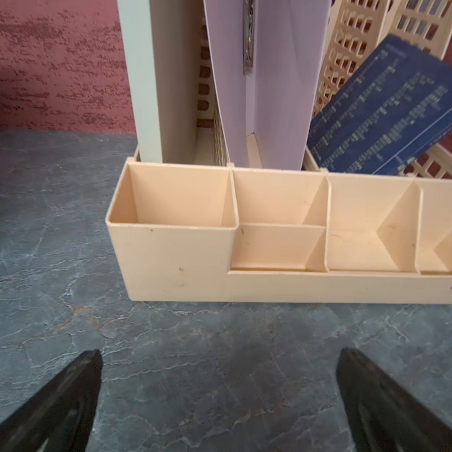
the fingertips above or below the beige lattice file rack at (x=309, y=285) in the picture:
below
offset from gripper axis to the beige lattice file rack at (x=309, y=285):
right: 7.7 cm, down: 5.1 cm
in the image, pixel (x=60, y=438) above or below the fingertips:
below
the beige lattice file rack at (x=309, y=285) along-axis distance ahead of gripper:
10.5 cm
